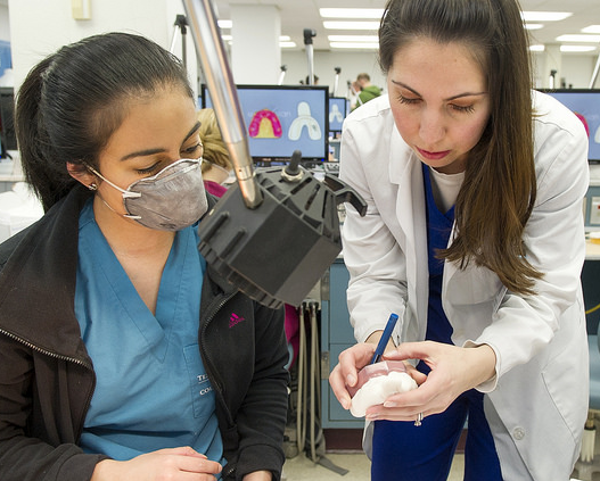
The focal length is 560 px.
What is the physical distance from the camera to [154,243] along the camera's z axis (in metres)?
1.01

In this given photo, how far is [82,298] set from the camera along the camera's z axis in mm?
929

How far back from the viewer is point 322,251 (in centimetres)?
44

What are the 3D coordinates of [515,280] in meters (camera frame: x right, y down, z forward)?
(0.36, 0.07, 0.95)

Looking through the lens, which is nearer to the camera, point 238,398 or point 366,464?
point 238,398

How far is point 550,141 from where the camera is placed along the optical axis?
3.08 ft

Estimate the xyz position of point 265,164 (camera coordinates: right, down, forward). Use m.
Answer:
(-0.18, -0.39, 2.87)

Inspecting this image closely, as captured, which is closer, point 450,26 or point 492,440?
point 450,26

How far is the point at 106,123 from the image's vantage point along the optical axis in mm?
876

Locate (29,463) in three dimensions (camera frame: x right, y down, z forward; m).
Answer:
(-0.40, 0.33, 0.82)

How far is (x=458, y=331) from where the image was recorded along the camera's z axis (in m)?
1.12

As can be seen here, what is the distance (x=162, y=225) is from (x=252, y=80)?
7.93m

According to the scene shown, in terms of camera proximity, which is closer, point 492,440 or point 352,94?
point 492,440

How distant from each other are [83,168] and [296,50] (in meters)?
14.4

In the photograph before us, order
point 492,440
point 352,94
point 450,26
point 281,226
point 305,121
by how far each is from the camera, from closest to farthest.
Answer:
point 281,226 → point 450,26 → point 492,440 → point 305,121 → point 352,94

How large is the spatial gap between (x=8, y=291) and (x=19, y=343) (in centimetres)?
8

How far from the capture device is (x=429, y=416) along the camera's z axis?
3.81 ft

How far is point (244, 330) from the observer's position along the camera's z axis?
1.00 meters

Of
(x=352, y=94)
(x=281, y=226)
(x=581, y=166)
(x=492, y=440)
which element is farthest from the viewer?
(x=352, y=94)

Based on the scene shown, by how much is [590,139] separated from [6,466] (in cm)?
284

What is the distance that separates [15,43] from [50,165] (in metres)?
2.60

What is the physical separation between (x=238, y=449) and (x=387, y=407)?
378 millimetres

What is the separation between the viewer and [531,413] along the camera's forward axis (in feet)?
3.53
